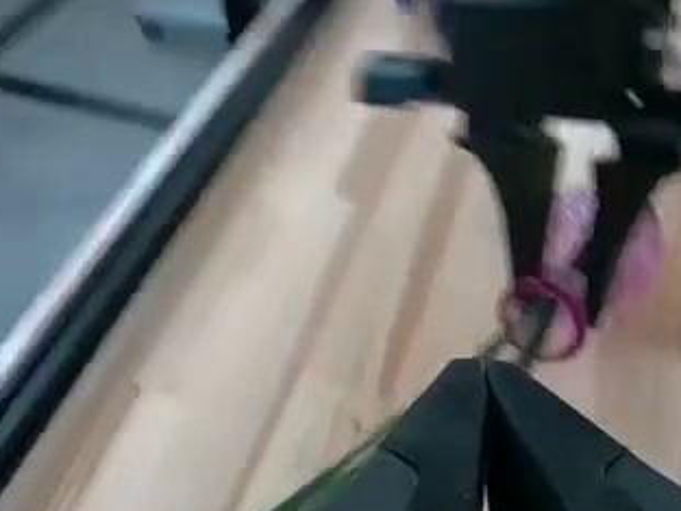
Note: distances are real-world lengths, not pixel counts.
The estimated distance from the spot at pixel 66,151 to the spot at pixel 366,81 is 1607 millimeters.
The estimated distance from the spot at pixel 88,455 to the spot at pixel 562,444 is 288 millimeters.
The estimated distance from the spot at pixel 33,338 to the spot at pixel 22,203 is 1418 millimeters.
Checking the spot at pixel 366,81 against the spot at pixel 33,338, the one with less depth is the spot at pixel 366,81.
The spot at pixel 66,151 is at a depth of 1753 millimeters.
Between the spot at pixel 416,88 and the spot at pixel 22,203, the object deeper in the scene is the spot at pixel 22,203.
